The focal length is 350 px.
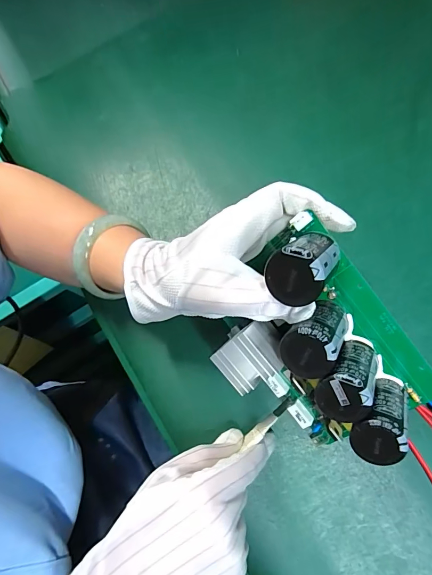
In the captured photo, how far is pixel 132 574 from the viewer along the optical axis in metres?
0.189

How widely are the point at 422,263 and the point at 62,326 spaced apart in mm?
533

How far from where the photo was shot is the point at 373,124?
0.354 meters

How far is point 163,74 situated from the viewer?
403mm

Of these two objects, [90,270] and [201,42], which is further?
[201,42]

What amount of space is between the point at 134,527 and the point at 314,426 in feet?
0.479

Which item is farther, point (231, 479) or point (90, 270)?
point (90, 270)

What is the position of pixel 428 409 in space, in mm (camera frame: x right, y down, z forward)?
(178, 103, 259)

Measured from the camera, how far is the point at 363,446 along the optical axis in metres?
0.199

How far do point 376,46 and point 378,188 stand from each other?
0.163 meters

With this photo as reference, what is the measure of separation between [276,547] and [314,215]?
0.845ft

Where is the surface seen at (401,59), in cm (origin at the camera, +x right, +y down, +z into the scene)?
(19.8, -23.5, 36.9)

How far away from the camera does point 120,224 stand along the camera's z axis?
0.973 ft

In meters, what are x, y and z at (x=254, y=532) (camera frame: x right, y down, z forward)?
(0.032, 0.200, 0.262)

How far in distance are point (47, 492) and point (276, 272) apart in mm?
254

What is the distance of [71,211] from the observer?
0.304 meters

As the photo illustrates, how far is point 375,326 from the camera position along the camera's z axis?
227 mm

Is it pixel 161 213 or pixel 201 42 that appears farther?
pixel 201 42

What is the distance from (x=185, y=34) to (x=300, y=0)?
131 mm

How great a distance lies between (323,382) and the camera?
20.2 cm

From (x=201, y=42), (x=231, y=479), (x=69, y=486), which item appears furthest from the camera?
(x=201, y=42)

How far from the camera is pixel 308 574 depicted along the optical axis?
24.5 centimetres

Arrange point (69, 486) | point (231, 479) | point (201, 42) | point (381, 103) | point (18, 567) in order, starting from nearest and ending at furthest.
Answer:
point (231, 479) < point (18, 567) < point (69, 486) < point (381, 103) < point (201, 42)
